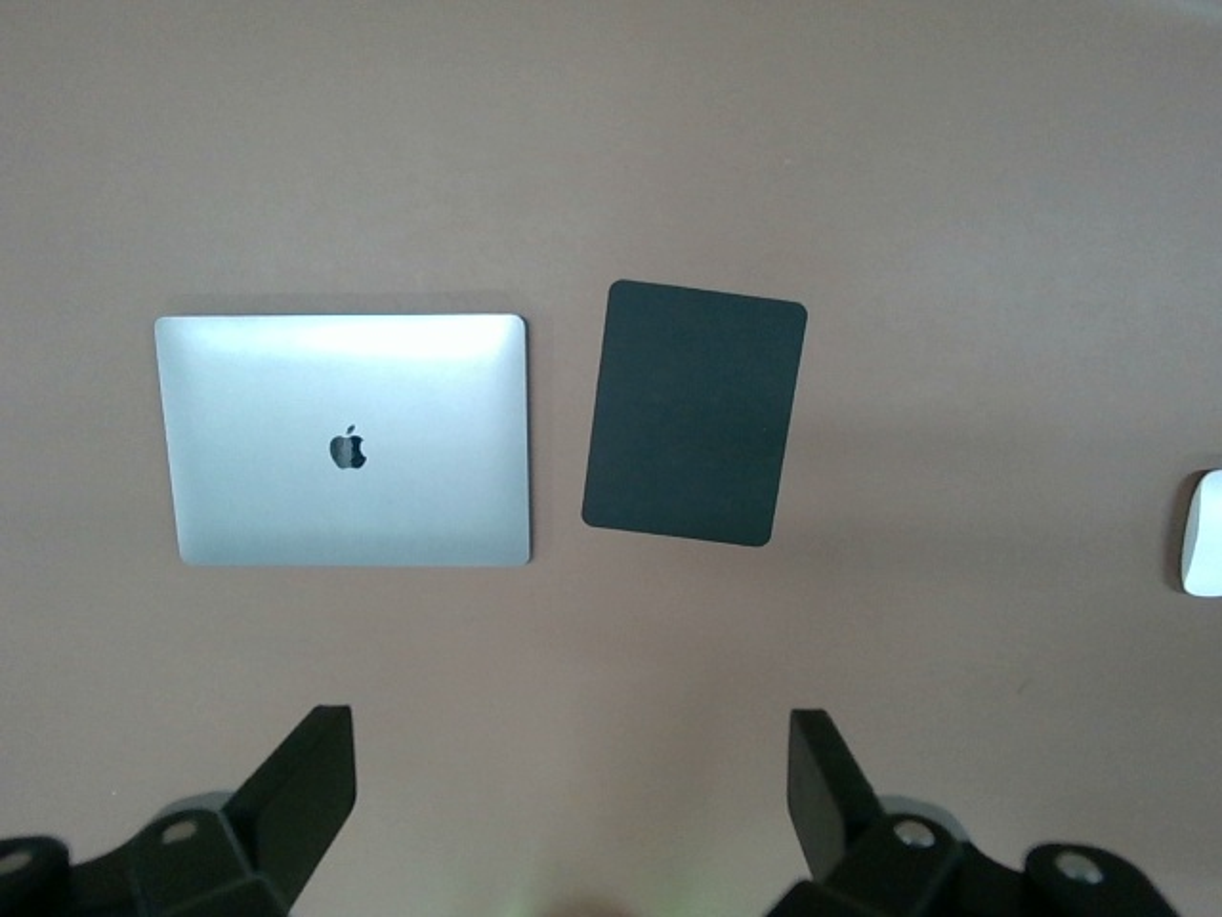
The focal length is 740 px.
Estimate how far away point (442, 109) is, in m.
0.58
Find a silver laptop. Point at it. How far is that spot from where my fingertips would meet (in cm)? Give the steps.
Where the fingertips would meet: at (570, 746), depth ≈ 16.4 cm
Silver laptop: at (354, 440), depth ≈ 61.6 cm
Forward = object depth - fingertip depth = 61.6 - 16.4 = 45.2 cm
Right of the fingertips ≈ -20.9 cm
Down from the fingertips ≈ -8.4 cm
Total distance = sqrt(forward^2 + right^2 + down^2) = sqrt(45.2^2 + (-20.9)^2 + (-8.4)^2) = 50.5 cm
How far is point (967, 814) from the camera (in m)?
0.69
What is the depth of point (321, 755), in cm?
13.5
